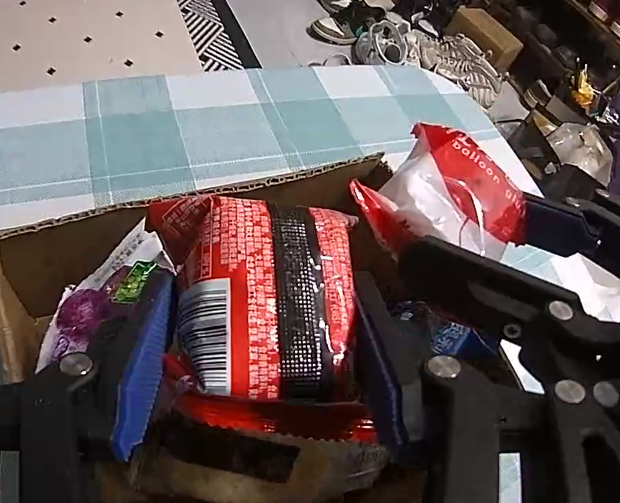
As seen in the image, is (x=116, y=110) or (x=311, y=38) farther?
(x=311, y=38)

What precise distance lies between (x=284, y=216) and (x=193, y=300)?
0.033 metres

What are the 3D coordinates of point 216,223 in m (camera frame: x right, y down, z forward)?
(-0.025, -0.007, 0.116)

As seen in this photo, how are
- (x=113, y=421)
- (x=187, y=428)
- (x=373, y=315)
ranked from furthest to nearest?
1. (x=187, y=428)
2. (x=373, y=315)
3. (x=113, y=421)

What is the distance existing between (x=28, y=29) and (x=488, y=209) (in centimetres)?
148.4

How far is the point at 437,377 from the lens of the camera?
0.080 m

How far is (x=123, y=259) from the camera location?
0.175m

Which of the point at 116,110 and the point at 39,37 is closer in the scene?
the point at 116,110

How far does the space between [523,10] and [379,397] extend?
1965 mm

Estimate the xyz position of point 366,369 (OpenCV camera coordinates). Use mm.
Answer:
(13, 28, 100)

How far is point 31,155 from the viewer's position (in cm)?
29.9

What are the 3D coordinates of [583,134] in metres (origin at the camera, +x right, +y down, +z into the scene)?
(0.827, -0.303, 1.096)

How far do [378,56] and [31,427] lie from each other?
1422mm

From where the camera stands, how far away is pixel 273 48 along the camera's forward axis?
136.2 centimetres

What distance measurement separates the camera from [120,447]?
67mm

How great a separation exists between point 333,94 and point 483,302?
0.386 m

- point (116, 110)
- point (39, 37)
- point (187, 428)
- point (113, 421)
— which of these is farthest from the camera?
point (39, 37)

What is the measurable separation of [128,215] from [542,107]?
57.00 inches

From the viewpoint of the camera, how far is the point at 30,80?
97.6 cm

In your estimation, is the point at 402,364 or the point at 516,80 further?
the point at 516,80

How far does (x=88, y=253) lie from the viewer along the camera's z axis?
19.1 centimetres

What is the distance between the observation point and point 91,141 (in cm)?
32.7

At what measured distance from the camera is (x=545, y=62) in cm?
146.7
